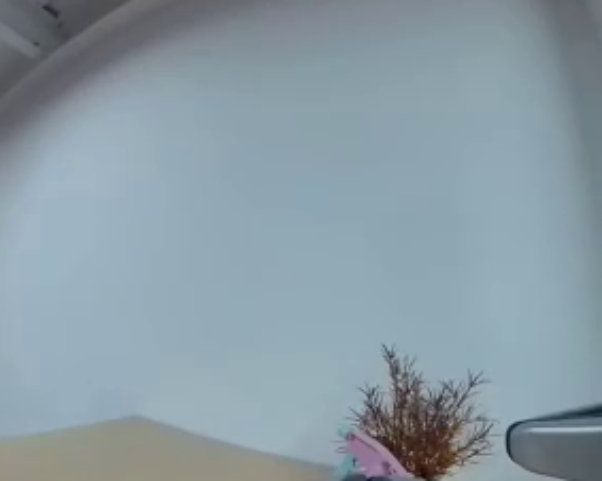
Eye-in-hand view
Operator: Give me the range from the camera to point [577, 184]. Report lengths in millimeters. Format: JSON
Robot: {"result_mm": 622}
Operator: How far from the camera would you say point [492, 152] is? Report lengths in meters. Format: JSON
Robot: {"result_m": 0.736}
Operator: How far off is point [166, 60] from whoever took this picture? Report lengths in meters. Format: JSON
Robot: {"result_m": 1.517}
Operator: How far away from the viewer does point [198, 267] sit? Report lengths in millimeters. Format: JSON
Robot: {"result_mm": 1019}
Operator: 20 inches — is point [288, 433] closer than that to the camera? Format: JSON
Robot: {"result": false}
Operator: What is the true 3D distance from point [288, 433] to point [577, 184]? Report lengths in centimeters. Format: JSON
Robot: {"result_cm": 97.4}
